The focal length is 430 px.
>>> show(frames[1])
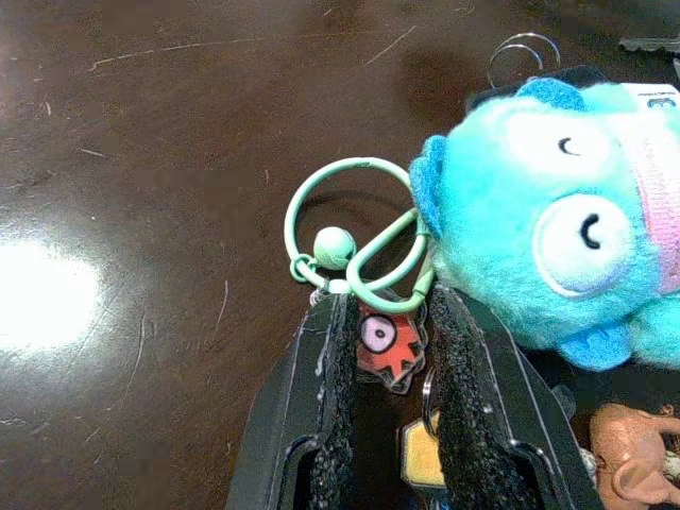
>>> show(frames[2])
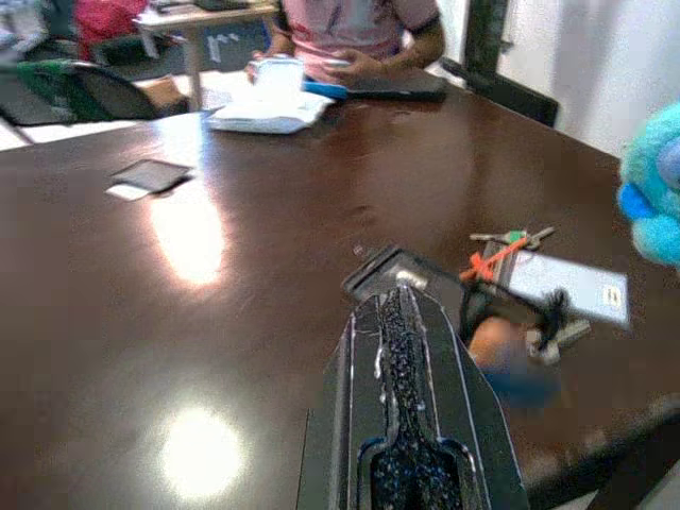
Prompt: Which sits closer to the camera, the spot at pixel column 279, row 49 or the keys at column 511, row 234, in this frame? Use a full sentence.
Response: Between the spot at pixel column 279, row 49 and the keys at column 511, row 234, the one closer to the camera is the keys at column 511, row 234.

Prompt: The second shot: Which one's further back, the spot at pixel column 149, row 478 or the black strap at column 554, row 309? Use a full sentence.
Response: Comparing the spot at pixel column 149, row 478 with the black strap at column 554, row 309, the object at greater depth is the black strap at column 554, row 309.

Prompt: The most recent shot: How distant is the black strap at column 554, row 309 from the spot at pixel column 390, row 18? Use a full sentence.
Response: The estimated distance from the black strap at column 554, row 309 to the spot at pixel column 390, row 18 is 1.051 m.

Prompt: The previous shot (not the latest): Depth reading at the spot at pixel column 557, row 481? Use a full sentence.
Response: The picture puts the spot at pixel column 557, row 481 at a depth of 0.060 m.

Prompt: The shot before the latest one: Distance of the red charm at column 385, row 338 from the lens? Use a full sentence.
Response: The distance from the camera to the red charm at column 385, row 338 comes out to 0.119 m.

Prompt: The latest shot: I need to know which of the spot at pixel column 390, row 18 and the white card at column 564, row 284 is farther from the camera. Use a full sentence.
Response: Between the spot at pixel column 390, row 18 and the white card at column 564, row 284, the one lying at greater depth is the spot at pixel column 390, row 18.

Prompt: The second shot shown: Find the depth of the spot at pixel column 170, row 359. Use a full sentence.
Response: The spot at pixel column 170, row 359 lies at roughly 0.298 m from the camera.

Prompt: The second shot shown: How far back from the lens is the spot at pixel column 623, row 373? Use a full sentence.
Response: The picture puts the spot at pixel column 623, row 373 at a depth of 0.262 m.

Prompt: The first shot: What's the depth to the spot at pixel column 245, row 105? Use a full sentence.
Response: The depth of the spot at pixel column 245, row 105 is 0.154 m.

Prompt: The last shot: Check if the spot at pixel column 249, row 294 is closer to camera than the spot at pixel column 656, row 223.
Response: no

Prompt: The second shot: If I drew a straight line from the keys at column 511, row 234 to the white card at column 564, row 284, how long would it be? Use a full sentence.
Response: The distance of the keys at column 511, row 234 from the white card at column 564, row 284 is about 0.074 m.

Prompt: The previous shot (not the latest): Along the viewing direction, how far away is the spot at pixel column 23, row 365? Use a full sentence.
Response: The spot at pixel column 23, row 365 lies at roughly 0.106 m from the camera.

